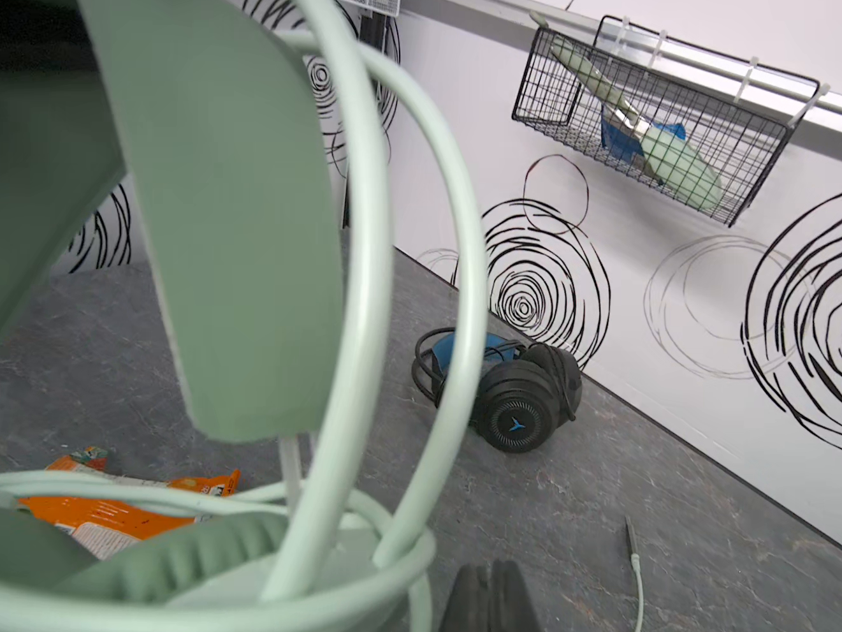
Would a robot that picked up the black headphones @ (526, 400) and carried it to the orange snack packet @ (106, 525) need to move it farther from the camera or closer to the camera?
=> closer
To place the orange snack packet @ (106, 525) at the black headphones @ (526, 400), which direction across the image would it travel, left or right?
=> right
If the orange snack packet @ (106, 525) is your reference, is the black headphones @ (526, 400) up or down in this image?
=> up
